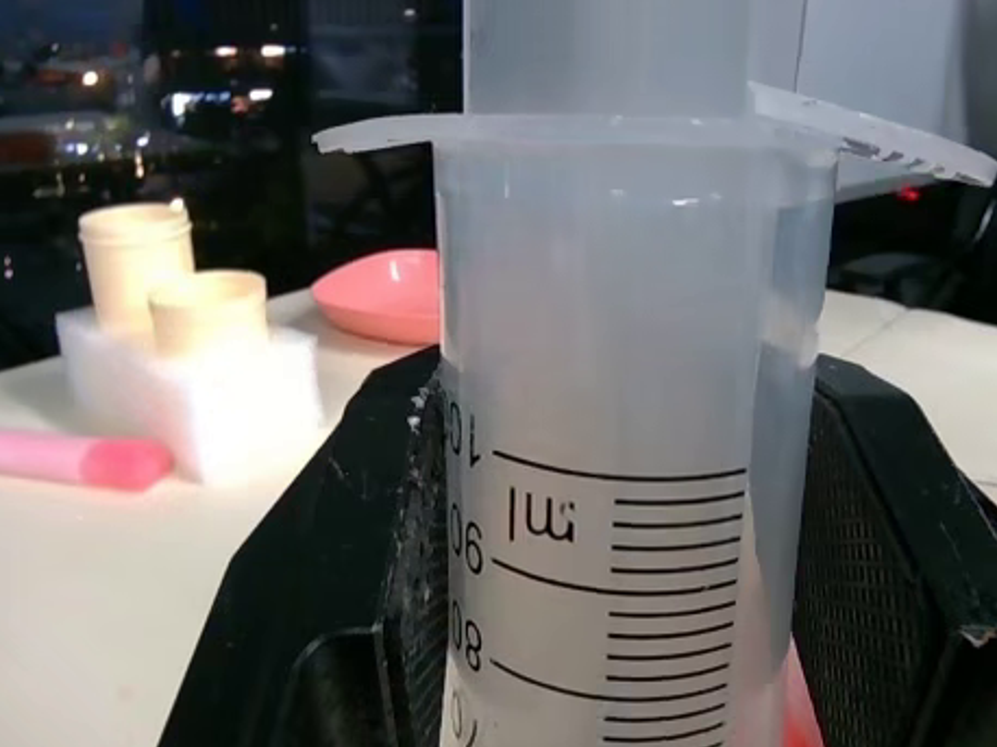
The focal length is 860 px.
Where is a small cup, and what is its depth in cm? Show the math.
Location: (205, 312)
Edge pixels: (153, 321), (264, 302)
Size in the image = √((264 - 153)² + (321 - 302)²) = 113 px
True size ≈ 5.7 cm
Depth = focal length · true size / size in the image = 860 · 5.7 / 113 = 43.4 cm
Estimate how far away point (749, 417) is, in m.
0.073
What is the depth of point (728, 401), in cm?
7.2
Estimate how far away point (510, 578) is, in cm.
7.7
